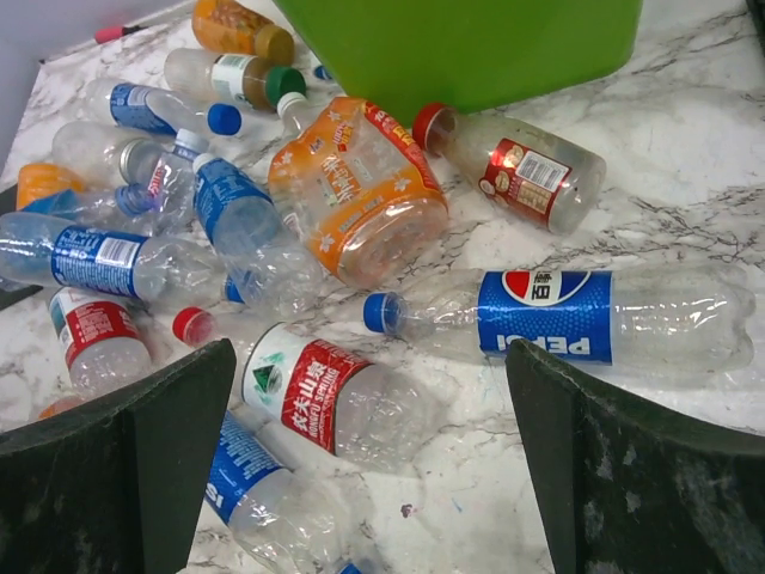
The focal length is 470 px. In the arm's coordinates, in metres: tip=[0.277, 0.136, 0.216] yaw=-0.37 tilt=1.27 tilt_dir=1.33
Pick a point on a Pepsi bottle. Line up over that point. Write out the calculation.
Pepsi bottle: at (598, 316)
Going straight down, the gripper lands at: (489, 417)
Gap right in the image: about 0.076 m
Gap up in the image: about 0.044 m
Image right, in the arm's axes = (cos(yaw), sin(yaw)) = (cos(-0.37), sin(-0.37)) = (0.932, -0.362)
Image up, in the arm's axes = (-sin(yaw), cos(yaw)) = (0.362, 0.932)
Move = gap right * image right + gap up * image up = 0.076 * (0.932, -0.362) + 0.044 * (0.362, 0.932) = (0.087, 0.013) m
New position = tip + move = (0.277, 0.136) + (0.087, 0.013) = (0.364, 0.149) m
Distance to move = sqrt(0.087^2 + 0.013^2) = 0.088 m
Lined up to begin with (within 0.02 m)? 0.088 >= 0.02, so no
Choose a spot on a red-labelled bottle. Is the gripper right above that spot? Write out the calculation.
Red-labelled bottle: at (324, 396)
Going straight down, the gripper lands at: (489, 417)
Gap right in the image: about -0.098 m
Gap up in the image: about 0.012 m
Image right, in the arm's axes = (cos(yaw), sin(yaw)) = (cos(-0.37), sin(-0.37)) = (0.932, -0.362)
Image up, in the arm's axes = (-sin(yaw), cos(yaw)) = (0.362, 0.932)
Move = gap right * image right + gap up * image up = -0.098 * (0.932, -0.362) + 0.012 * (0.362, 0.932) = (-0.087, 0.047) m
New position = tip + move = (0.277, 0.136) + (-0.087, 0.047) = (0.190, 0.183) m
Distance to move = sqrt((-0.087)^2 + 0.047^2) = 0.099 m
Lined up (within 0.02 m)? 0.099 >= 0.02, so no
